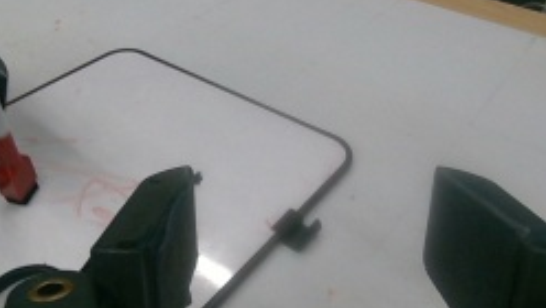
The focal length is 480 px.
Question: Give me the direct distance from pixel column 108, row 210 to the small black clip at column 296, row 227. Answer in a sentence.
Answer: distance from pixel column 108, row 210 to the small black clip at column 296, row 227 is roughly 0.094 metres

Question: How far into the scene is the small black clip at column 296, row 227, counting from the camera? Answer in a sentence.
Answer: As far as I can tell, the small black clip at column 296, row 227 is 0.231 metres from the camera.

Question: Estimate the true distance between pixel column 399, row 95 and pixel column 241, row 139. Answer in a sentence.
Answer: The direct distance between pixel column 399, row 95 and pixel column 241, row 139 works out to 0.117 metres.

Question: I need to know: is pixel column 241, row 139 over 0.6 metres from the camera?
Answer: No

Question: Say the depth of pixel column 386, row 203. Answer in a sentence.
Answer: The camera's distance to pixel column 386, row 203 comes out to 0.250 metres.

Question: Camera distance of pixel column 399, row 95? Answer in a sentence.
Answer: The camera sees pixel column 399, row 95 at a depth of 0.327 metres.

